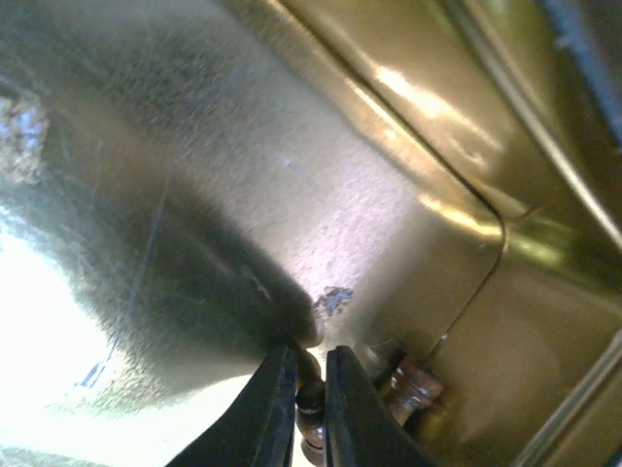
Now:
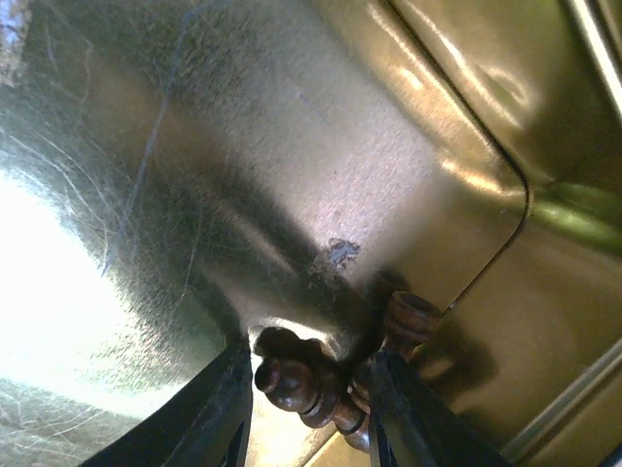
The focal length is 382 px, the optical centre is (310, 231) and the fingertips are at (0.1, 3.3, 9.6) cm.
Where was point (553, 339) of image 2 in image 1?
[537, 362]
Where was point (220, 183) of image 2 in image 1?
[220, 248]
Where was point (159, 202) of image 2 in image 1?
[166, 270]
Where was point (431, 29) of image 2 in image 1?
[402, 100]
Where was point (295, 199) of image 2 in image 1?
[290, 256]
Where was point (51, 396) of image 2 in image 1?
[70, 461]
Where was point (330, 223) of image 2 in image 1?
[324, 273]
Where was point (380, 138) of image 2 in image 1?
[364, 193]
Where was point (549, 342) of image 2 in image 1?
[534, 366]
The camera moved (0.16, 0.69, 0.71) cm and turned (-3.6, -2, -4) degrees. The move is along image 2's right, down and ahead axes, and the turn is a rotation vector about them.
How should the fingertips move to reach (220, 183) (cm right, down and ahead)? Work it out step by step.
Match in image 1: (220, 248)
Lens distortion: small
With the camera's turn undone = (220, 248) rotated by (3.6, 2, 4) degrees = (234, 218)
Shift in y = 218 - 183 = 35 px
Pixels from centre = 218 - 231 = -13 px
Depth = (focal length * move down - pixels from centre * move ahead) / shift = (382 * 0.69 - (-13) * 0.71) / 35 = (263.58 - (-9.23)) / 35 = 272.81 / 35 = 7.8 cm
Right of the camera = (x - centre x) * depth / focal length = (220 - 310) * 7.8 / 382 = -1.8 cm
Down from the camera = (y - centre y) * depth / focal length = (183 - 231) * 7.8 / 382 = -1.0 cm
Offset = (right, down, depth) - fingertips = (-1.8, -1.0, 7.8) - (0.1, 3.3, 9.6) = (-1.9, -4.3, -1.8) cm
Would closing now pinch that exact spot? no
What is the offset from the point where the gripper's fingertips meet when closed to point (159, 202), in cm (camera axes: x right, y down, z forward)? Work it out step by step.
Match in image 1: (166, 270)
Lens distortion: small
With the camera's turn undone = (166, 270) rotated by (3.6, 2, 4) degrees = (180, 236)
Shift in y = 236 - 202 = 34 px
Pixels from centre = 236 - 231 = 5 px
Depth = (focal length * move down - pixels from centre * move ahead) / shift = (382 * 0.69 - 5 * 0.71) / 34 = (263.58 - 3.55) / 34 = 260.03 / 34 = 7.6 cm
Right of the camera = (x - centre x) * depth / focal length = (159 - 310) * 7.6 / 382 = -3.0 cm
Down from the camera = (y - centre y) * depth / focal length = (202 - 231) * 7.6 / 382 = -0.6 cm
Offset = (right, down, depth) - fingertips = (-3.0, -0.6, 7.6) - (0.1, 3.3, 9.6) = (-3.1, -3.9, -2.0) cm
Would closing now pinch that exact spot? no
